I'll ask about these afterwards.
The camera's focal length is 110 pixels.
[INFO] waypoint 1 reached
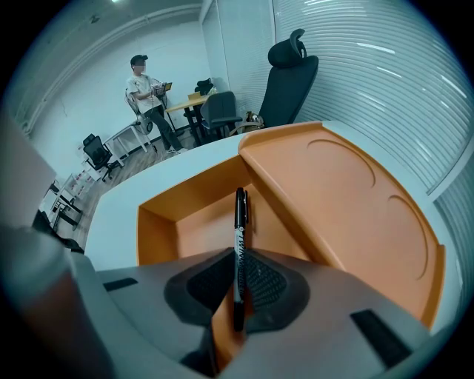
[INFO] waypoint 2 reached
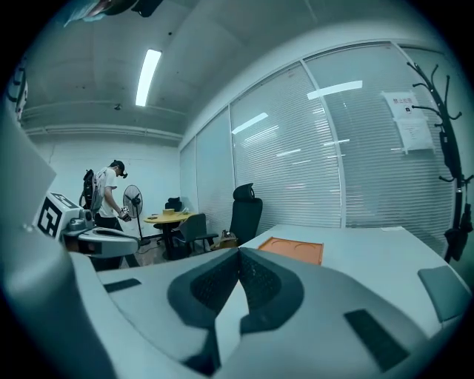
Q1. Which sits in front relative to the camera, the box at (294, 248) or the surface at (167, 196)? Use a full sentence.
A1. In the comparison between the box at (294, 248) and the surface at (167, 196), the closer to the camera is the box at (294, 248).

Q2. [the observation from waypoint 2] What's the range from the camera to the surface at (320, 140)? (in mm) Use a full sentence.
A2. Measured from the camera, the surface at (320, 140) is 722 millimeters away.

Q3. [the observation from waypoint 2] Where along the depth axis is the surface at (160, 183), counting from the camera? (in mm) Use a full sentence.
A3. The surface at (160, 183) lies at roughly 2690 millimeters from the camera.

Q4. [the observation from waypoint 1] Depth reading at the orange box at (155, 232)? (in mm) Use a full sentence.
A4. The depth at the orange box at (155, 232) is 105 millimeters.

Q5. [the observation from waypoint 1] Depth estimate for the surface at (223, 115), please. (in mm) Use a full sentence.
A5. Relative to the camera, the surface at (223, 115) sits at a depth of 1199 millimeters.

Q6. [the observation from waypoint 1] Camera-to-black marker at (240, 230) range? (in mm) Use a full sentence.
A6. The picture puts the black marker at (240, 230) at a depth of 114 millimeters.

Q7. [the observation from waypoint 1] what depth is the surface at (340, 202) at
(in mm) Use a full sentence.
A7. Along the camera's viewing axis, the surface at (340, 202) is 67 millimeters out.

